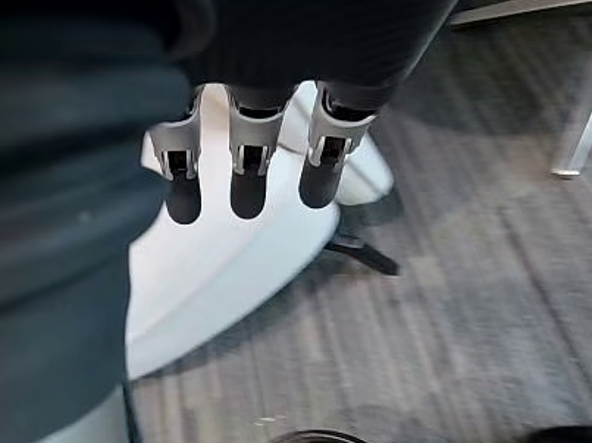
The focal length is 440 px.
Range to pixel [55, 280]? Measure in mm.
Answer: Approx. 52 millimeters.
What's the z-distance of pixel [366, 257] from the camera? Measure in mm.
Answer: Approx. 668 millimeters.
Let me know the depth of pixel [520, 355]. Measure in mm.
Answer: Approx. 592 millimeters.
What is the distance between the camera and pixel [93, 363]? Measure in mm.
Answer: Approx. 63 millimeters.
